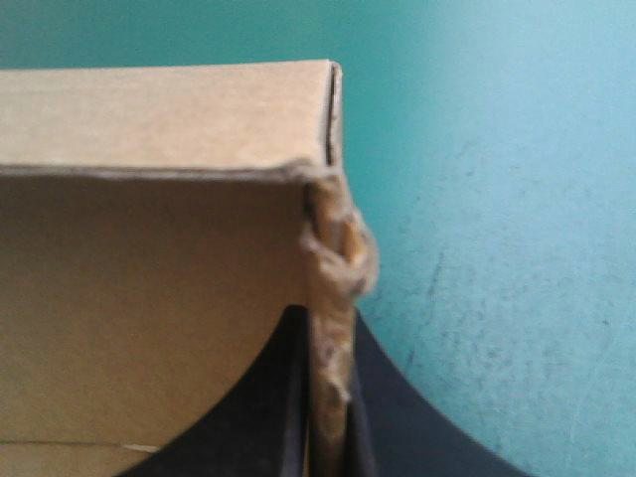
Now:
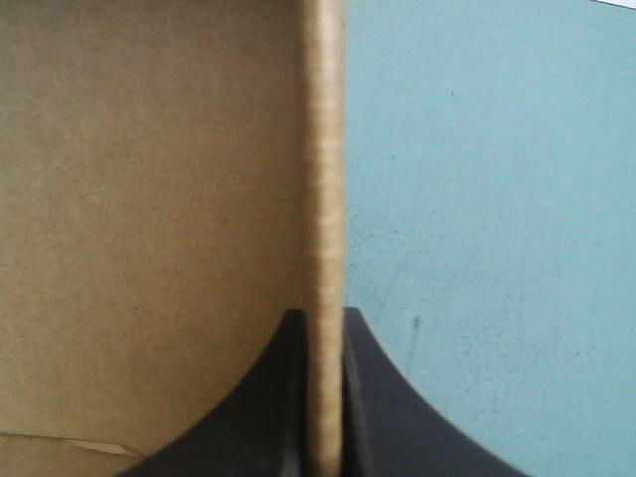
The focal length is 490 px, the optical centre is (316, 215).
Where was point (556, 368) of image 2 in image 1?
out of view
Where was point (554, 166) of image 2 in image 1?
out of view
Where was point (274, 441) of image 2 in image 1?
on the gripper
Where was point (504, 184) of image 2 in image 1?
out of view
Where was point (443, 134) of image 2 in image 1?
out of view
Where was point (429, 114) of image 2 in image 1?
out of view
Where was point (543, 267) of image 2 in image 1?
out of view
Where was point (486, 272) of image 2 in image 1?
out of view
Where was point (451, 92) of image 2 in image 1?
out of view
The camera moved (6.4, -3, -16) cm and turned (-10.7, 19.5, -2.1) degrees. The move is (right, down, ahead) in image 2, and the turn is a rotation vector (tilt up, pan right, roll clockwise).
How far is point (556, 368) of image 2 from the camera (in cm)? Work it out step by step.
Same point in image 1: out of view, so can't triangulate
Depth by eye: about 39.1 cm
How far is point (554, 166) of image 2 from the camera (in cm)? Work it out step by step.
Same point in image 1: out of view, so can't triangulate
Depth by eye: about 43.8 cm
